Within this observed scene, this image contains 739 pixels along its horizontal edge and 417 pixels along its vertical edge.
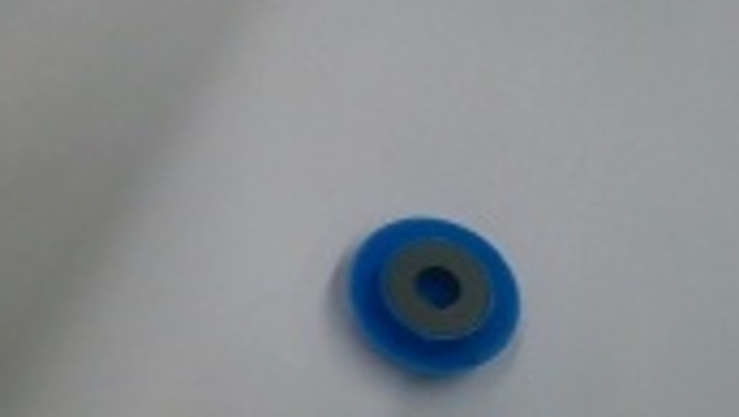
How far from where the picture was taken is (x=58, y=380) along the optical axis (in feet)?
0.483

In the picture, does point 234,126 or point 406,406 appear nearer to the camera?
point 406,406

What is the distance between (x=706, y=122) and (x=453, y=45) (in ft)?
0.176

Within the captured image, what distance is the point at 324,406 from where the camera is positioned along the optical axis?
154mm

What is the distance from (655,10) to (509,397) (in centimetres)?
10.3

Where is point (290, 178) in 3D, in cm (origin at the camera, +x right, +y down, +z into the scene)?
(-1.6, -0.6, 17.7)

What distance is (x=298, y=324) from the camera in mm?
161

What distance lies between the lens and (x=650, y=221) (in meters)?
0.187

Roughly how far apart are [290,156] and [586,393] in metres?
0.068

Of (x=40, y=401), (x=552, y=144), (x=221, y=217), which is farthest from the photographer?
(x=552, y=144)

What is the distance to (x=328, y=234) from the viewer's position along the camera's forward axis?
0.564 ft

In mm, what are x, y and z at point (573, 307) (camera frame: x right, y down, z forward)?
(36, 18, 173)

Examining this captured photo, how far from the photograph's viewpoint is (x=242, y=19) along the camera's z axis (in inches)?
7.75

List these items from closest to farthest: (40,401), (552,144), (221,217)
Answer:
1. (40,401)
2. (221,217)
3. (552,144)

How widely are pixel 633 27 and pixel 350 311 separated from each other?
9.7 centimetres

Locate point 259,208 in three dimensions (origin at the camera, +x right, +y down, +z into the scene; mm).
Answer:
(-21, 0, 172)

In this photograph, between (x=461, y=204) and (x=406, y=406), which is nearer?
(x=406, y=406)

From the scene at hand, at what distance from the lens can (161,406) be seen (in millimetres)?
149

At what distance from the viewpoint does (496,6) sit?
8.31 inches

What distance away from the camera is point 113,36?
188 mm

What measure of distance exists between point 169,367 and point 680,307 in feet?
0.305
